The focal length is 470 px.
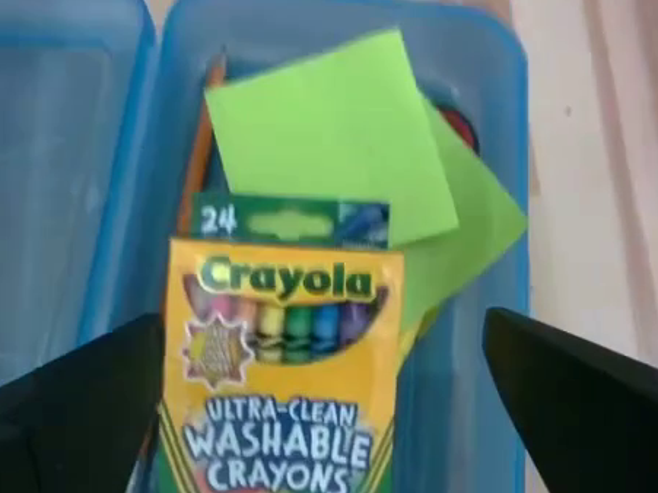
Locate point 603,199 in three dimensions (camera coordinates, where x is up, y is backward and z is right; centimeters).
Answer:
(2.0, -20.8, 11.3)

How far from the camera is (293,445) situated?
0.126 m

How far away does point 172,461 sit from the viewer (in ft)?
0.404

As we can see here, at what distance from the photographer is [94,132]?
18.4 centimetres

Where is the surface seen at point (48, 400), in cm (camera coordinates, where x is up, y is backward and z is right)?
(-2.1, -6.1, -3.9)

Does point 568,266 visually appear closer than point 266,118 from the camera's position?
No

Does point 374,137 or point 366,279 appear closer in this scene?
point 366,279

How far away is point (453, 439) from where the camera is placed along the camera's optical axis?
0.176 m

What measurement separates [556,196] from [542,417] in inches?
5.40

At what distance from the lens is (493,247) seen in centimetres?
16.1

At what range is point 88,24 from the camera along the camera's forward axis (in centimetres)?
18.6

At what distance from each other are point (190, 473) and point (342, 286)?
65mm

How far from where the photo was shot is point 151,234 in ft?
0.571

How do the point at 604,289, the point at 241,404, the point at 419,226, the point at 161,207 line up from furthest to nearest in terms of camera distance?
the point at 604,289, the point at 161,207, the point at 419,226, the point at 241,404

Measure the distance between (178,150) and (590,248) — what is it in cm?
17.0

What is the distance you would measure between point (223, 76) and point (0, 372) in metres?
0.139

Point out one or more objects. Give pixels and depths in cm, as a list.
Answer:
- blue case (499,70): 18.6 cm

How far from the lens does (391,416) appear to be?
0.130 meters
